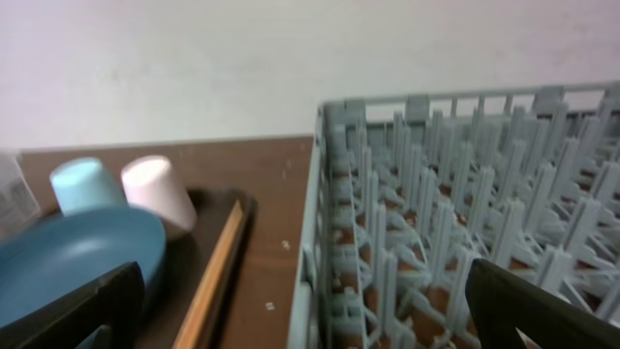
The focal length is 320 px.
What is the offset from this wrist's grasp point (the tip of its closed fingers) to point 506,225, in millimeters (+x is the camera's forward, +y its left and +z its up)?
(154, -159, -7)

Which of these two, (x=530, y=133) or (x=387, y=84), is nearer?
(x=530, y=133)

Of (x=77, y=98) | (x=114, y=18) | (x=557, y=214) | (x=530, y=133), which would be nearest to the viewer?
(x=557, y=214)

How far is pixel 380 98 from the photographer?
46.9 cm

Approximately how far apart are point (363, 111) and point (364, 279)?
26.6 cm

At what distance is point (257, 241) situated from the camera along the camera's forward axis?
364 mm

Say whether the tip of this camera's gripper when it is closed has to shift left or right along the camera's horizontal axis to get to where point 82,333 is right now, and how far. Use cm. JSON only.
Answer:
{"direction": "left", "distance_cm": 4.7}

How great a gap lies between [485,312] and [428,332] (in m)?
0.20

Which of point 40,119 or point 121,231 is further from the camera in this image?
point 40,119

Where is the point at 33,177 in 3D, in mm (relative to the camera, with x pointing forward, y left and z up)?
(573, 504, -9)

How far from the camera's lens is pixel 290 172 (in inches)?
19.69

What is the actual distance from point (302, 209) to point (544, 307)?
0.35 m

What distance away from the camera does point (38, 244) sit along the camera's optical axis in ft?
1.11

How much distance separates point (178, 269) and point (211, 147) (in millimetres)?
321

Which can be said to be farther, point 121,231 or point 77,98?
point 77,98

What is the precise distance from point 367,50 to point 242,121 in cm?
26.9

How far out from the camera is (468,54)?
1.734ft

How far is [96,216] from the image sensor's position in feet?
1.18

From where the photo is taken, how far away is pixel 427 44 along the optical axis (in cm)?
52.6

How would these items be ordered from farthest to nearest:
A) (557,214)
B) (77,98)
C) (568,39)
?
1. (77,98)
2. (568,39)
3. (557,214)

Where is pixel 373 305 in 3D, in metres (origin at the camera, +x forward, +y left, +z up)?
(0.280, -0.059, -0.118)

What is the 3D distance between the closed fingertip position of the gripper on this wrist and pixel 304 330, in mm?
68

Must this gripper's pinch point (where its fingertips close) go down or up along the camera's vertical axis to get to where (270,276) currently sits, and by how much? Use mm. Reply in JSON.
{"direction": "down", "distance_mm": 70}

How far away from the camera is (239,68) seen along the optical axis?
0.57 metres

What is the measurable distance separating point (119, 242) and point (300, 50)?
40.5cm

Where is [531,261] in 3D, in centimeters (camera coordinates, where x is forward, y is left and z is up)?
(29.5, -21.2, -8.3)

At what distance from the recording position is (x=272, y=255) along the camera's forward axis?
1.124ft
